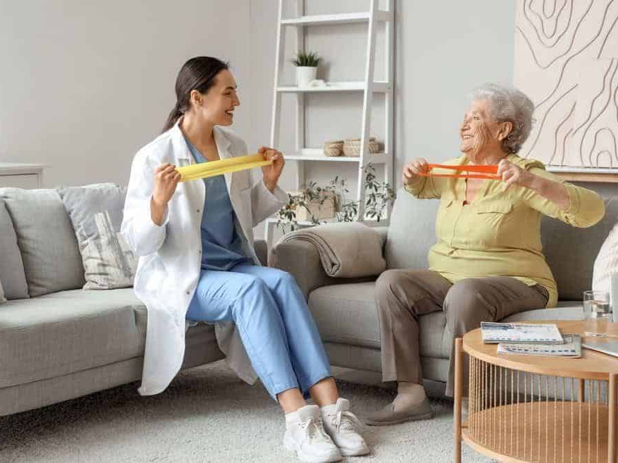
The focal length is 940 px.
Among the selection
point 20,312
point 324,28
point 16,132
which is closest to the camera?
point 20,312

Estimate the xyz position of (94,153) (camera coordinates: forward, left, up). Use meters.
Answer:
(5.44, 1.23, 0.45)

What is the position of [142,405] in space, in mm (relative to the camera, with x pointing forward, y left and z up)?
(3468, 613, -638)

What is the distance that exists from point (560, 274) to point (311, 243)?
93cm

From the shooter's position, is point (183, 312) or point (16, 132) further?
point (16, 132)

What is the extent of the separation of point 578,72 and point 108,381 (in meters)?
3.06

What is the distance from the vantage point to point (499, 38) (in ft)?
17.4

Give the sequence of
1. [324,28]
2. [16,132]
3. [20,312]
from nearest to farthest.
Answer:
[20,312] → [16,132] → [324,28]

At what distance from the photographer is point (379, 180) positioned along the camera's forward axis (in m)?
5.81

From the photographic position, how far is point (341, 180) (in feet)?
19.7

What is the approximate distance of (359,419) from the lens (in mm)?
3240

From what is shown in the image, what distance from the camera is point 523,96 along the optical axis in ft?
11.1

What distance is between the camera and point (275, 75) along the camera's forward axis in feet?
19.5

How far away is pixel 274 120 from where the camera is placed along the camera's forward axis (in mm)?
5899

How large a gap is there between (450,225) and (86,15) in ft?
9.54

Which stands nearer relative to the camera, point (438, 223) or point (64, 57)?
point (438, 223)

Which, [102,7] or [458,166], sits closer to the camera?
[458,166]

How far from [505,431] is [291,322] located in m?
0.90

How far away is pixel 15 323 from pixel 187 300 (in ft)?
1.84

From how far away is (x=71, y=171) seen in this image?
5315 mm

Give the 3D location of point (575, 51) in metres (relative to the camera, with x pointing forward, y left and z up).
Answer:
(4.95, -1.40, 0.95)

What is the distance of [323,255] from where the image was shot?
357cm

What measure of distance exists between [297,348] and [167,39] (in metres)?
3.25
